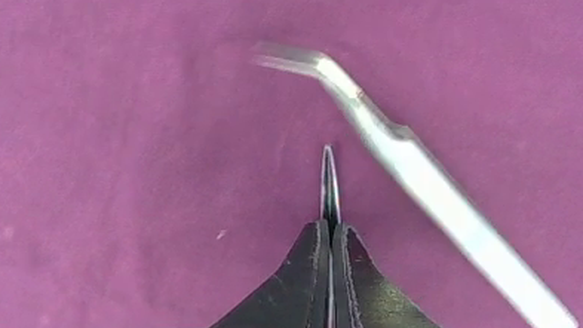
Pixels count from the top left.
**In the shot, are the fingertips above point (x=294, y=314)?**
yes

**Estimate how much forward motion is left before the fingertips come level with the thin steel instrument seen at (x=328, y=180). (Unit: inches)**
0.4

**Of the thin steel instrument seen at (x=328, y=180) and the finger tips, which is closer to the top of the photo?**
the thin steel instrument seen at (x=328, y=180)

